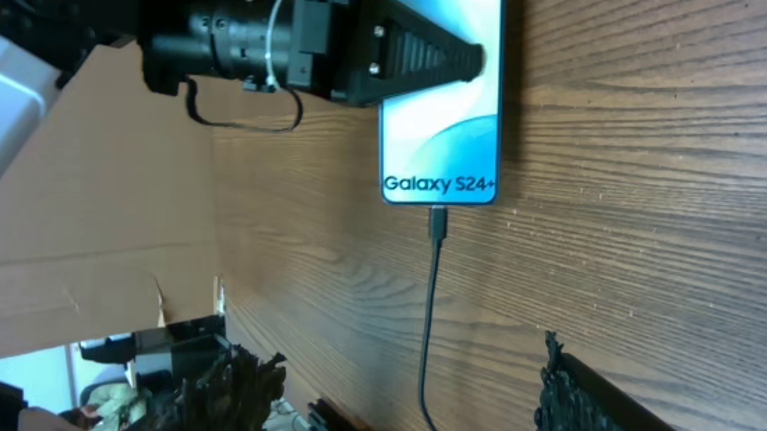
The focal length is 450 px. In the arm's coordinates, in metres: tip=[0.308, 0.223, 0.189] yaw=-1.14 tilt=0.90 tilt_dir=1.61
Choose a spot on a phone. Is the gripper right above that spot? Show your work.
Phone: at (439, 120)
Where the gripper would land: (718, 247)
Offset right in the picture ≈ -0.138 m
Offset up in the picture ≈ 0.066 m
Picture right, in the arm's axes = (cos(yaw), sin(yaw)) = (cos(-1.14), sin(-1.14)) = (0.418, -0.909)
Picture up, in the arm's axes = (-sin(yaw), cos(yaw)) = (0.909, 0.418)
Move = offset right × picture right + offset up × picture up = -0.138 × (0.418, -0.909) + 0.066 × (0.909, 0.418) = (0.002, 0.153) m
New position = tip + move = (0.308, 0.223) + (0.002, 0.153) = (0.310, 0.376) m
Distance to move = √(0.002² + 0.153²) = 0.153 m
Lined up (within 0.02 m)? 0.153 ≥ 0.02, so no
